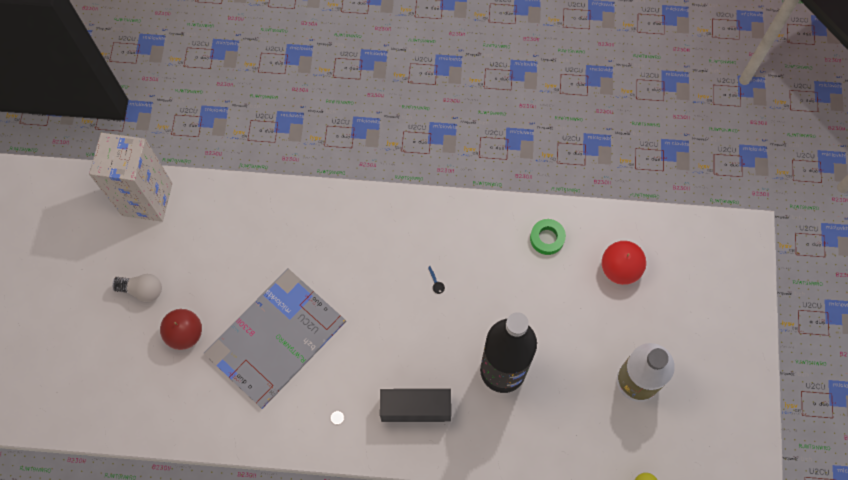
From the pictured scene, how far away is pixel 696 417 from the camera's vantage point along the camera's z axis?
167.1 centimetres

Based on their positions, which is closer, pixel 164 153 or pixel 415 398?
pixel 415 398

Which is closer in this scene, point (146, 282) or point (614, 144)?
point (146, 282)

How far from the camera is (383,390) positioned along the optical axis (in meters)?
1.629

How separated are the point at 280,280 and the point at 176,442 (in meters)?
0.312

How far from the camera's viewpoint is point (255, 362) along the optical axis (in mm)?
1696

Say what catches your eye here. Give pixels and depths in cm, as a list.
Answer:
- bottle (645, 372): 156.1 cm
- block (415, 405): 162.1 cm

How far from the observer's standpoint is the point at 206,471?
7.947 feet

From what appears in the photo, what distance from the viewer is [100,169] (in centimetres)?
162.2

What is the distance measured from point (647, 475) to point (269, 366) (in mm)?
627

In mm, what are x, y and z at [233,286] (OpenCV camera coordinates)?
(-323, 79, 1750)

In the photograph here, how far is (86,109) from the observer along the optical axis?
267.7 cm

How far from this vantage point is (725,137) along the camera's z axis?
106.31 inches

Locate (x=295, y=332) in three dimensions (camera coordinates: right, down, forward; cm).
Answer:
(-21.3, 15.3, 171.2)

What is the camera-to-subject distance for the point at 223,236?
178.1 centimetres

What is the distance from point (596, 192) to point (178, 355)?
1.305m

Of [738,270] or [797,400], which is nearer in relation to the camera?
[738,270]

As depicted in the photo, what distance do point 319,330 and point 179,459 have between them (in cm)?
30.3
